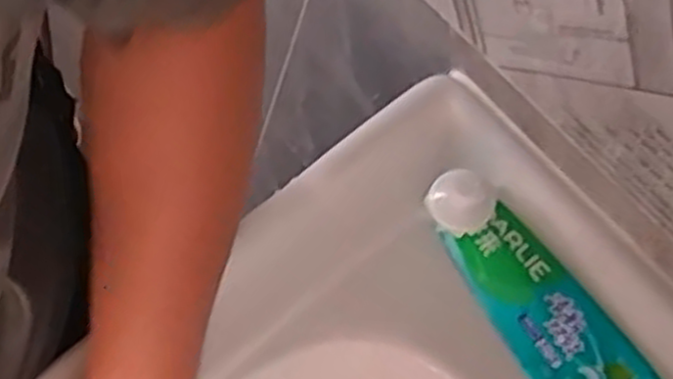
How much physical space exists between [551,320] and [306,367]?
0.458 ft

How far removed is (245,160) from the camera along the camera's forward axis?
0.347 meters

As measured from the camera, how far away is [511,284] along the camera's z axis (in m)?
0.470

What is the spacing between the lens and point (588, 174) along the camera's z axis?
1.556 feet

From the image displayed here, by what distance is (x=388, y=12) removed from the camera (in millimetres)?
513

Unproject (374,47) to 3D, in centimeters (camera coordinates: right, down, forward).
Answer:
(2.4, -9.9, 54.9)

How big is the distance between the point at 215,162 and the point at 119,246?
0.058 m

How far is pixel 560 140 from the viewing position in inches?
18.63

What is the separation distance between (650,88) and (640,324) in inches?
5.62

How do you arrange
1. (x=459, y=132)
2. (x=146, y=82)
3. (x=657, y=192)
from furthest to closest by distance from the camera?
(x=459, y=132) > (x=657, y=192) > (x=146, y=82)

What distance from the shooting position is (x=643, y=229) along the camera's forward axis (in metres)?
0.468

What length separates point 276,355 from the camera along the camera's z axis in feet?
1.512

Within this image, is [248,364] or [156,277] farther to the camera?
[248,364]

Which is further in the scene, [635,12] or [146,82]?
[635,12]

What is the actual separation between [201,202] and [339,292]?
0.459 feet

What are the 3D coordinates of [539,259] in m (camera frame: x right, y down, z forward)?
(0.113, 0.039, 0.476)

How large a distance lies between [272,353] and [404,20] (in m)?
0.224

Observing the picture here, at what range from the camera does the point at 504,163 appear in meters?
0.488

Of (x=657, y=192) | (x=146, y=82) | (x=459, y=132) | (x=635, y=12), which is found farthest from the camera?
(x=459, y=132)

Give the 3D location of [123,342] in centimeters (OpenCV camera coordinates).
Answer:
(-9.7, 7.0, 34.5)

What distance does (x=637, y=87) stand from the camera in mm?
410

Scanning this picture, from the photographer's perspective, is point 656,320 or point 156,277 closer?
point 156,277

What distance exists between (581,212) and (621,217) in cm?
2.1
